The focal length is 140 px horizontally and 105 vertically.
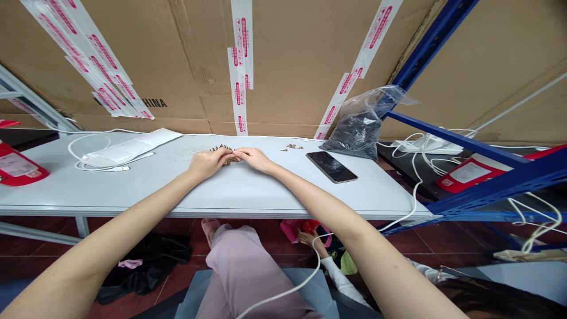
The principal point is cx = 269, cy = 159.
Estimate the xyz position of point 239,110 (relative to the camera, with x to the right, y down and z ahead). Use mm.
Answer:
(-106, -228, 485)

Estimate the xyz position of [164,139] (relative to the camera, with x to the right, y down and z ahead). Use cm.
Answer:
(-37.9, -9.5, 49.6)

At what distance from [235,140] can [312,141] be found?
29.5 centimetres

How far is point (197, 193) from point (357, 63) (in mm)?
606

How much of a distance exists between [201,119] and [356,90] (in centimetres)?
54.9

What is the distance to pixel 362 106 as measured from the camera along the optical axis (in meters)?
0.404

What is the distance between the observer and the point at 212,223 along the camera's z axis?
2.621 ft

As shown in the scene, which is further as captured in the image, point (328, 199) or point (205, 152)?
point (205, 152)

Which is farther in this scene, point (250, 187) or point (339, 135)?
point (339, 135)

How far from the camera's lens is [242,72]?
395mm

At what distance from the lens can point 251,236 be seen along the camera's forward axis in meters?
0.462

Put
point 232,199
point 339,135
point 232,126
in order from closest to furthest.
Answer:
point 232,199 → point 339,135 → point 232,126

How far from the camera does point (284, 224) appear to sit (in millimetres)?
884

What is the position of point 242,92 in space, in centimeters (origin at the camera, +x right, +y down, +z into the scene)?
(-8.8, -28.1, 44.0)

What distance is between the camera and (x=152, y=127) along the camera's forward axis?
529mm

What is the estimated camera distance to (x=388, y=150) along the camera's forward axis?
53.0 cm

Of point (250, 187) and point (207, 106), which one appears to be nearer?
point (250, 187)

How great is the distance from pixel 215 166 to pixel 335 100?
46.4 cm

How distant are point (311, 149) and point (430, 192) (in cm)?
34.0

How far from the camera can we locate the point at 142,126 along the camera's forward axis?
523mm

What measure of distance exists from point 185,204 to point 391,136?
31.82 inches

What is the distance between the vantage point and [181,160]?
41.7 cm

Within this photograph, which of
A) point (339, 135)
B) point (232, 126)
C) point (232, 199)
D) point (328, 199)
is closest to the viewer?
point (328, 199)
